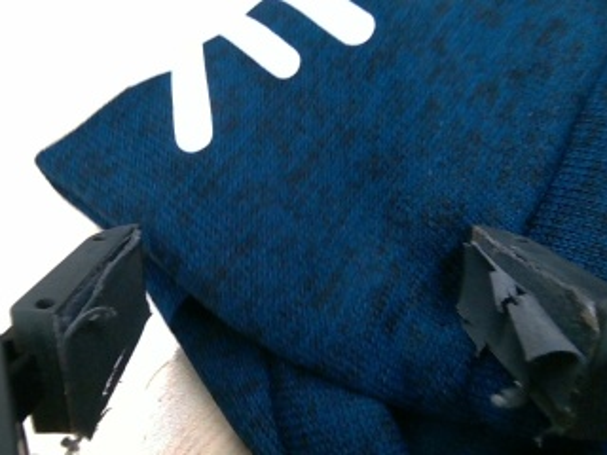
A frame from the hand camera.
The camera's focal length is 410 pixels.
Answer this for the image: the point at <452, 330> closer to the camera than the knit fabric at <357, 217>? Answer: yes
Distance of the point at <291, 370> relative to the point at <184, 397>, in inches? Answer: The distance is about 1.1 in.
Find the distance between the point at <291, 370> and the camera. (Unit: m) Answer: The camera is 0.090 m from the point at <291, 370>.
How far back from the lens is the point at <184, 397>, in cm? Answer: It's roughly 9.6 cm from the lens.
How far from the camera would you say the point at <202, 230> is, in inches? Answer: Approximately 4.2 in.
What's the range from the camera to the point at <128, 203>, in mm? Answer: Depth: 99 mm.
